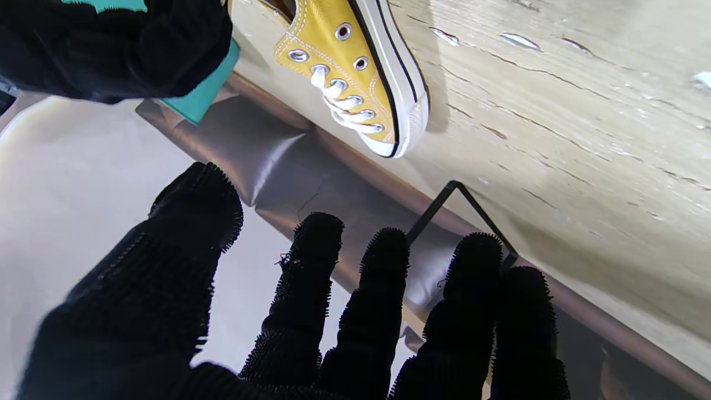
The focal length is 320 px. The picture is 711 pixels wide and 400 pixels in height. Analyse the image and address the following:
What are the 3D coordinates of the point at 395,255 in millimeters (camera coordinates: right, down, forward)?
(16, 23, 129)

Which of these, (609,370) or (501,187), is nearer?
(501,187)

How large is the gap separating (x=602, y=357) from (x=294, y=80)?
57.9 cm

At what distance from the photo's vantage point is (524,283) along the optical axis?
4.36 inches

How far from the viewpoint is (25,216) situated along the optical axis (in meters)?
0.65

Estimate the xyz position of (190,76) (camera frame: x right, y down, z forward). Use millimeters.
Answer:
(-76, -57, 145)

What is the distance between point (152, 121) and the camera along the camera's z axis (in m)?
0.74

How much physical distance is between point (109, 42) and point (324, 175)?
0.50 metres

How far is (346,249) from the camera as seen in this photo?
1.899 feet

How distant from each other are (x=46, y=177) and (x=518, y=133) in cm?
90.3

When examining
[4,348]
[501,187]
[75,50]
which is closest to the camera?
[75,50]

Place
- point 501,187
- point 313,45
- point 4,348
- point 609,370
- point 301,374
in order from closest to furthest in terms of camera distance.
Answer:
point 301,374 → point 313,45 → point 501,187 → point 609,370 → point 4,348

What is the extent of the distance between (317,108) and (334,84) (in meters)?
0.36

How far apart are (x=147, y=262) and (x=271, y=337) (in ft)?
0.19

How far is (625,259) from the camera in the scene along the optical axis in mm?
272

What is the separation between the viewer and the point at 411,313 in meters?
0.51

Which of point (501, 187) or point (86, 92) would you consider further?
point (501, 187)

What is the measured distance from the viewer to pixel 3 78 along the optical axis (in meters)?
0.13

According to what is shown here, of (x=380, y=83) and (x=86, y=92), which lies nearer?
(x=86, y=92)

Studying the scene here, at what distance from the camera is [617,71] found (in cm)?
13.8

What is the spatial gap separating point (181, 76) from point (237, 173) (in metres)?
0.58

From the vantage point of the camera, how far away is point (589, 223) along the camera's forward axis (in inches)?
10.39

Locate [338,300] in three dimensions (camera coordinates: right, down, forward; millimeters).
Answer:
(-31, 178, 554)
